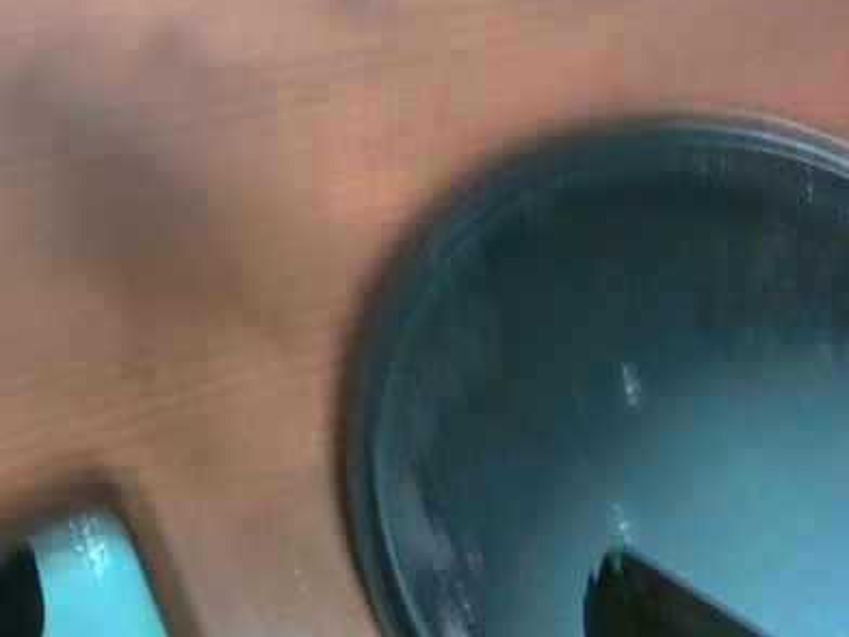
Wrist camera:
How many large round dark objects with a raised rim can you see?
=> I can see one large round dark object with a raised rim.
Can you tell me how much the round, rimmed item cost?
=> I can't tell its price from the photo.
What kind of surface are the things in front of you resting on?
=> A brown, wood-look surface.
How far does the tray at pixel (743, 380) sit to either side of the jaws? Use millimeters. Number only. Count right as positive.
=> +209
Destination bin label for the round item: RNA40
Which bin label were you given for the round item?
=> The bin label for the round item is RNA40.
